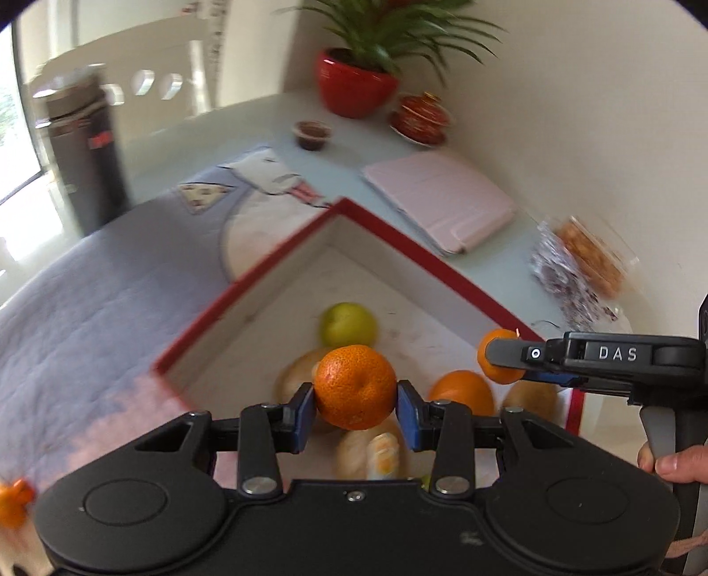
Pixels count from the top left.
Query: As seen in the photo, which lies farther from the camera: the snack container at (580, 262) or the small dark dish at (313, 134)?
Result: The small dark dish is the farther one.
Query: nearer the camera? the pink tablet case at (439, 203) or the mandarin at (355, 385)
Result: The mandarin, by the look of it.
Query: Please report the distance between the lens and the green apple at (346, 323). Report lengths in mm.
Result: Around 250 mm.
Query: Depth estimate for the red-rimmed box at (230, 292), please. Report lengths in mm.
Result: About 210 mm from the camera.
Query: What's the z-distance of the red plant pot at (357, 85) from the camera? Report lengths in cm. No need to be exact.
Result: The camera is 46 cm from the red plant pot at (357, 85).
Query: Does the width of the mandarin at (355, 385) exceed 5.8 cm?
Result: no
